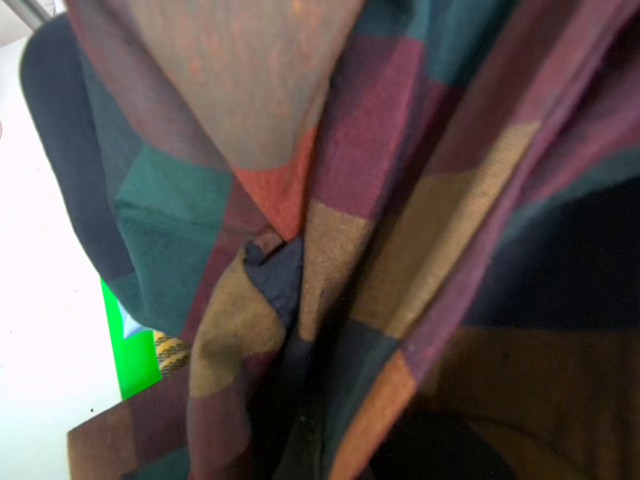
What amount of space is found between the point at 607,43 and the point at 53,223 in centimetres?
39.4

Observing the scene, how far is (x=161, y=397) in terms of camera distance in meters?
0.112

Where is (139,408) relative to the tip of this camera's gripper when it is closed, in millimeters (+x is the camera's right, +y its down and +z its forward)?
(-74, 14, 15)

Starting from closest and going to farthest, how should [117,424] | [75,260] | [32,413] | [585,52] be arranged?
[585,52], [117,424], [32,413], [75,260]

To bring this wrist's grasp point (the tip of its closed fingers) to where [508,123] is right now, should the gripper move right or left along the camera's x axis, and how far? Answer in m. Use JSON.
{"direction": "right", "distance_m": 0.036}

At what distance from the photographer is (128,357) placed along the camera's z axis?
127mm

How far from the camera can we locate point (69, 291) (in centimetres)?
24.9

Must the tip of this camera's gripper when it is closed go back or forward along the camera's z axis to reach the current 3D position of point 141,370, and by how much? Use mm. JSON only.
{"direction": "forward", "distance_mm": 30}

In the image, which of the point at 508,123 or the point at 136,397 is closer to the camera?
the point at 508,123

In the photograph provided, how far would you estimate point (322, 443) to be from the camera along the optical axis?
66 millimetres

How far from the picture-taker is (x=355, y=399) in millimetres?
69

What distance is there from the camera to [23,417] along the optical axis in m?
0.217

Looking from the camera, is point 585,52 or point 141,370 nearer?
point 585,52

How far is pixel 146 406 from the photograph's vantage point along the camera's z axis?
0.363 feet

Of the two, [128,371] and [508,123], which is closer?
[508,123]

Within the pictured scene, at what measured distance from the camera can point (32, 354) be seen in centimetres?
23.3

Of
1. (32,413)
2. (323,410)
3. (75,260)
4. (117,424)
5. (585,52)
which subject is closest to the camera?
(585,52)

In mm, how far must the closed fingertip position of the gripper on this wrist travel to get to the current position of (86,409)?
231

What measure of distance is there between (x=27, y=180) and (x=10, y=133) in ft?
0.264

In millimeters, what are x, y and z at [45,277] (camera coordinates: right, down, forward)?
(-255, 33, 255)

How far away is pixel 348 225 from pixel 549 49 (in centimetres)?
5.3

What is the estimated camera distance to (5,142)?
319mm

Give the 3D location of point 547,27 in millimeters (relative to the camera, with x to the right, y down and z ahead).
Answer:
(44, -39, 51)

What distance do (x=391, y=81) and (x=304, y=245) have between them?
1.73 inches

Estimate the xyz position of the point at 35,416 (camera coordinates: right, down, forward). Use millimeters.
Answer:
(-222, 130, 217)

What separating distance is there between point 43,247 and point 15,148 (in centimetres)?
14.2

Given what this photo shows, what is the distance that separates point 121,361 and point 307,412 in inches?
4.00
